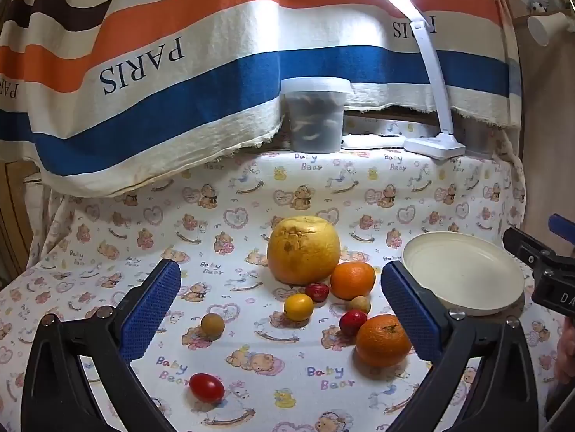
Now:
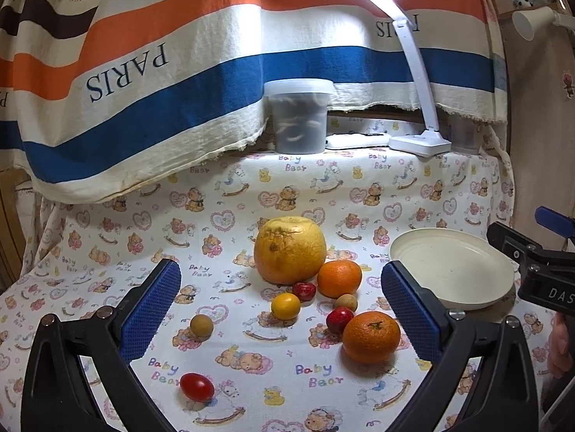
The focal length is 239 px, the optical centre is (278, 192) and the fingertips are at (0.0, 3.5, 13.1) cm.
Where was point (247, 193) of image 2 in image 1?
[261, 190]
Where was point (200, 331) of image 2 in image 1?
[211, 330]
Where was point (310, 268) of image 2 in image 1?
[324, 269]
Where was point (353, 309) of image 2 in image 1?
[366, 311]
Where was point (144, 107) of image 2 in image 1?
[159, 101]
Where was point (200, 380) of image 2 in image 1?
[210, 380]
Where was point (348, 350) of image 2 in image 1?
[361, 353]
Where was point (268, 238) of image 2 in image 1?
[283, 238]
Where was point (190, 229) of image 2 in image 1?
[202, 225]
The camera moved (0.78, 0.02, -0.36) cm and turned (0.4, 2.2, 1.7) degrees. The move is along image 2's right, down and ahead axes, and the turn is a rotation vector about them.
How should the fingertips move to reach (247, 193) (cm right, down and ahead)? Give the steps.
In image 1: (261, 190)
Lens distortion: small
Corrected for the turn = (261, 190) rotated by (-0.4, -2.2, -1.7) degrees = (252, 192)
Disparity in x = 252 - 247 = 5 px, too small to triangulate
Depth ≈ 32.8 cm
Right of the camera ≈ -4.4 cm
Down from the camera ≈ 0.1 cm
Offset = (right, down, depth) - fingertips = (-4.4, 0.1, 32.8) - (0.0, 3.5, 13.1) = (-4.4, -3.4, 19.7) cm
Between the fingers? no
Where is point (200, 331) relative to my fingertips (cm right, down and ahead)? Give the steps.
In image 1: (211, 330)
Lens distortion: too large to triangulate
Depth ≈ 18.8 cm
Right of the camera ≈ -7.3 cm
Down from the camera ≈ 13.1 cm
Offset = (right, down, depth) - fingertips = (-7.3, 13.1, 18.8) - (0.0, 3.5, 13.1) = (-7.3, 9.6, 5.7) cm
Between the fingers? no
